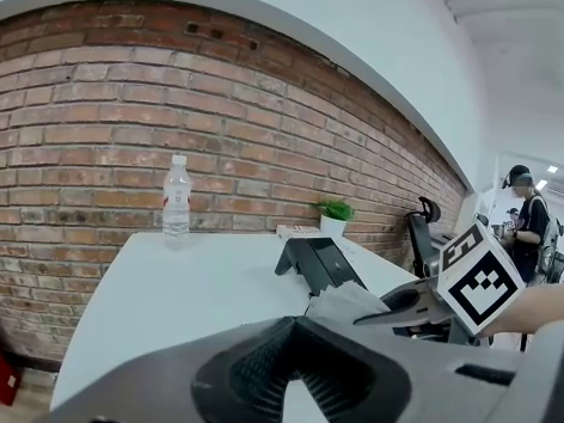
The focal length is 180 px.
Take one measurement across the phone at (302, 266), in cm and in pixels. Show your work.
True size ≈ 16.0 cm
Edge pixels: (276, 266), (351, 266)
Size in pixels = 351 − 276 = 75 px
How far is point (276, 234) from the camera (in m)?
0.677
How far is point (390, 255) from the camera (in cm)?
121.7
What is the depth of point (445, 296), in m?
0.125
